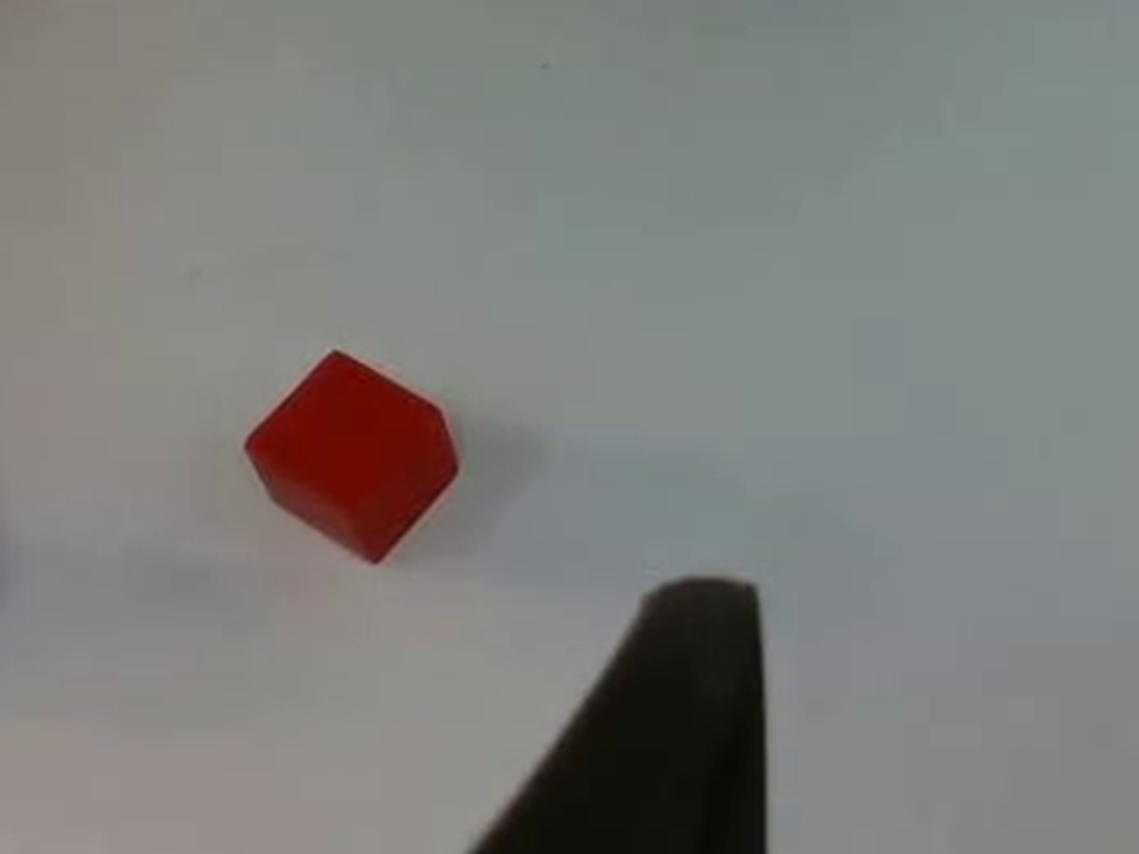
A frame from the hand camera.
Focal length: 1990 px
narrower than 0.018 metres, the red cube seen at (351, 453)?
Nope
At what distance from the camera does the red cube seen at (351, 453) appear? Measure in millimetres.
414 millimetres
